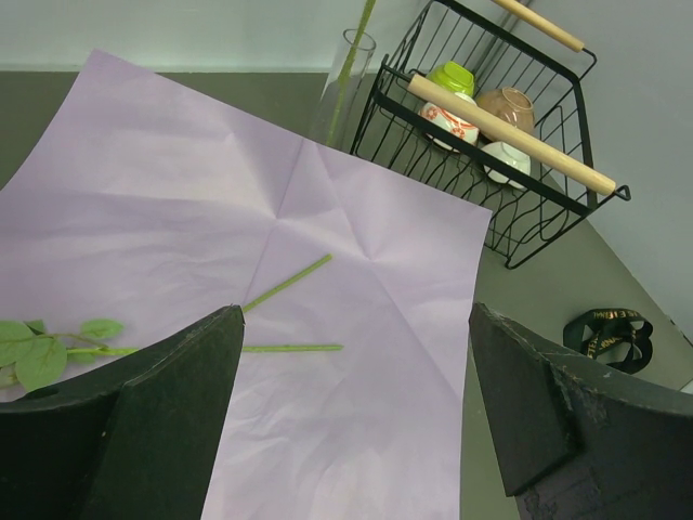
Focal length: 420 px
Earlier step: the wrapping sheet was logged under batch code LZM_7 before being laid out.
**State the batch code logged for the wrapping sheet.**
The wrapping sheet was logged under batch code LZM_7.

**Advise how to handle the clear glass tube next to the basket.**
Grip it gently and keep it upright, since it could tip over or break.

**I need the actual distance from the black ribbon at (612, 336) to the point at (214, 334), not the on-screen one. Measure in centimetres. Number only.**
64.6

**Depth-wise, how much farther is the point at (356, 336) than the point at (214, 334) (centimetres)? Number only.**
35.6

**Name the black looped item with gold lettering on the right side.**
A printed ribbon

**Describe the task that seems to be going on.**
Flower stems appear to be getting arranged on a sheet of paper for wrapping into a bouquet.

